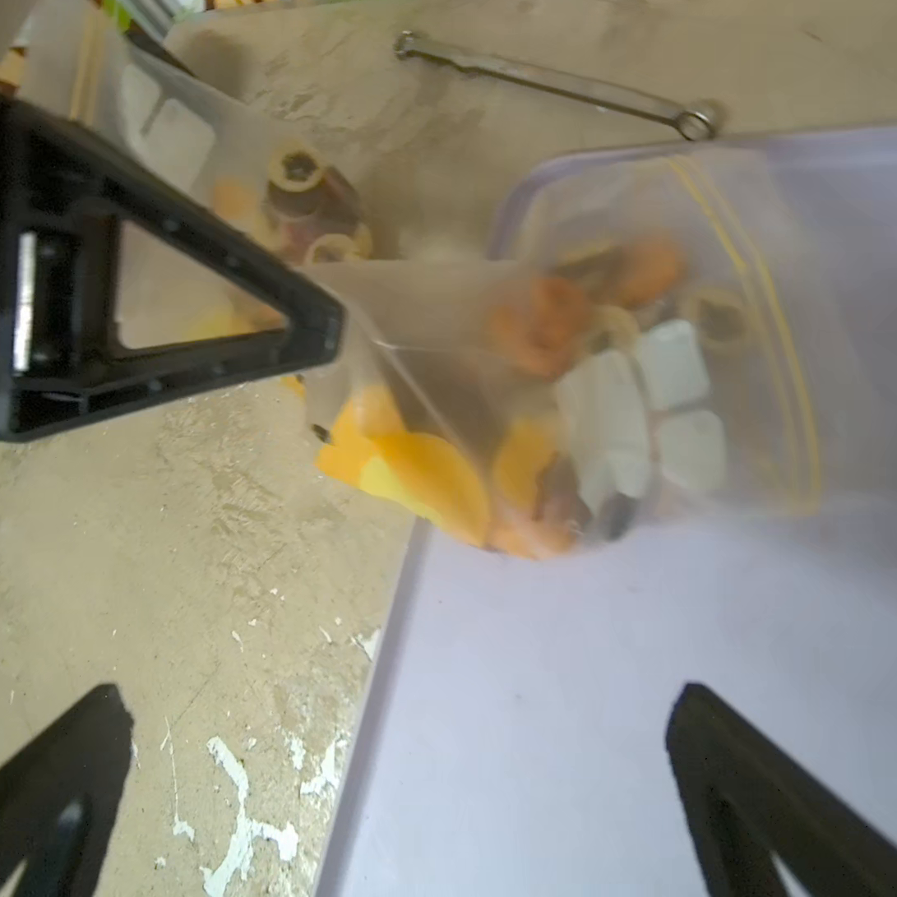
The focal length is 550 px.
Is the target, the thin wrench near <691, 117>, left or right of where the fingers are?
Right.

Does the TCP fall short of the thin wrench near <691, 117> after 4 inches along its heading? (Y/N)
Y

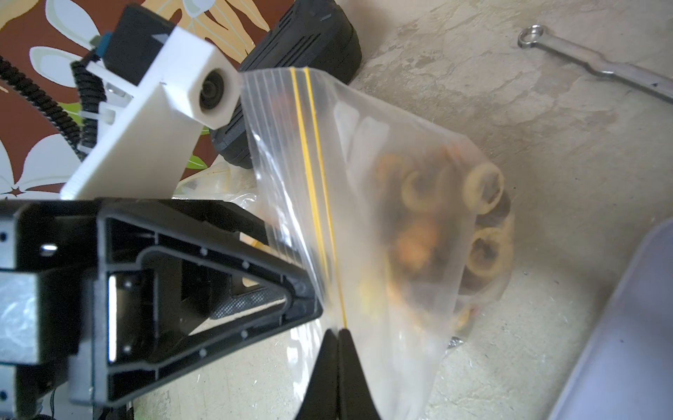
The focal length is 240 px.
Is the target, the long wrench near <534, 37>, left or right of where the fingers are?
Right.

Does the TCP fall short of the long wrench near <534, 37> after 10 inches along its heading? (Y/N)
N

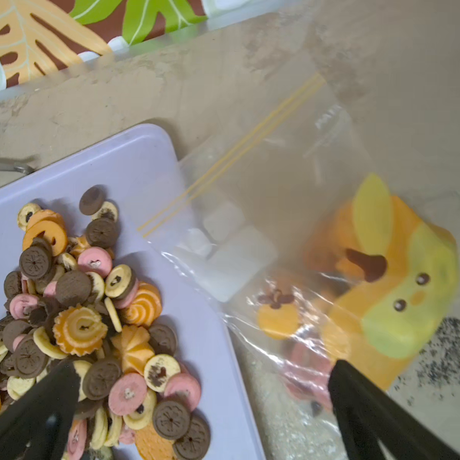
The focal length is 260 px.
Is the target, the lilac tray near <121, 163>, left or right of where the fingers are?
Left.

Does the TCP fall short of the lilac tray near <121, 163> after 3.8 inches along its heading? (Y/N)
Y

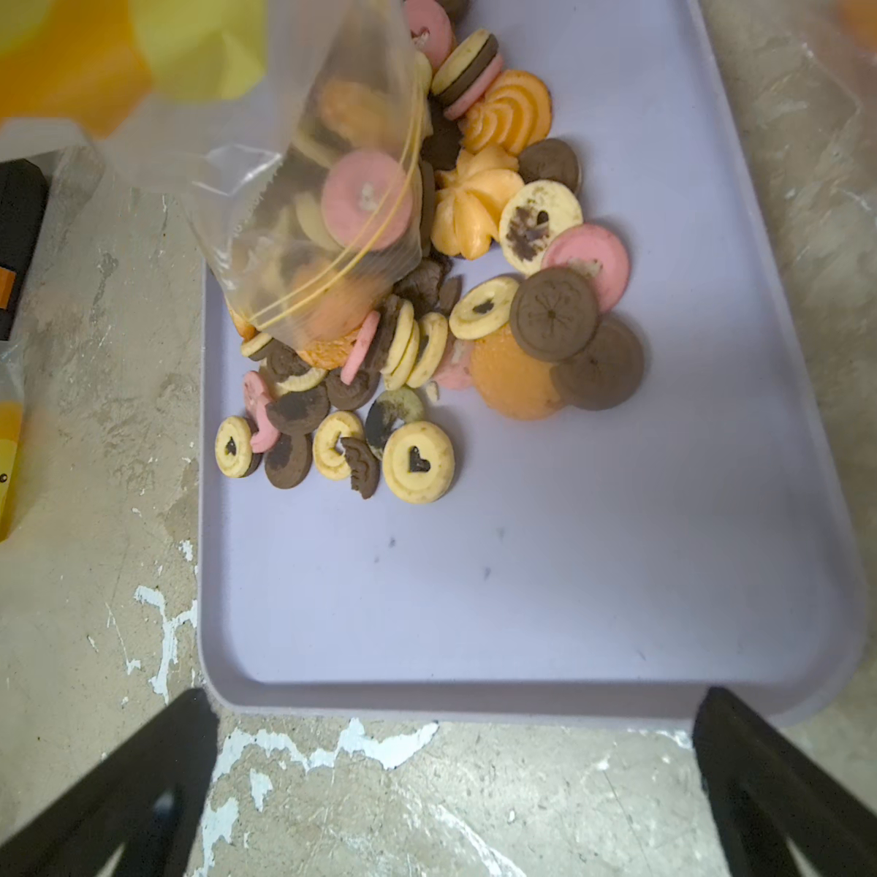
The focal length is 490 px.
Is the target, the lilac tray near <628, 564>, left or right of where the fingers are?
Right.

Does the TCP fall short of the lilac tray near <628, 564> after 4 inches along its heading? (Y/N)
N

